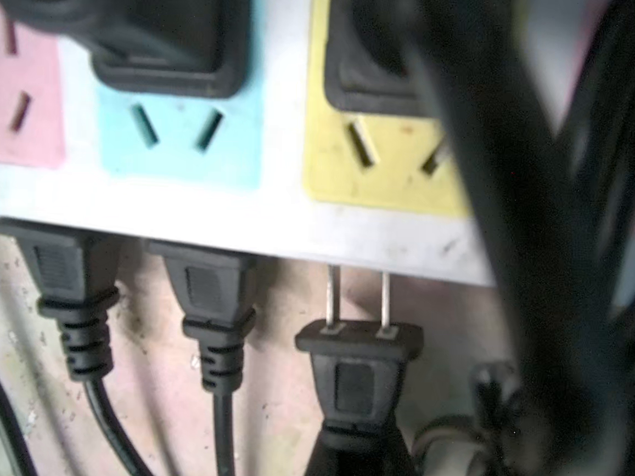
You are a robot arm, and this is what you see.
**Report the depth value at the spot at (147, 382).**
127 mm

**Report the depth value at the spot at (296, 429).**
117 mm

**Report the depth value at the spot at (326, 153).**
69 mm

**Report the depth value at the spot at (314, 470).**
77 mm

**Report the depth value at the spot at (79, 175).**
85 mm

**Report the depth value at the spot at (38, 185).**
89 mm

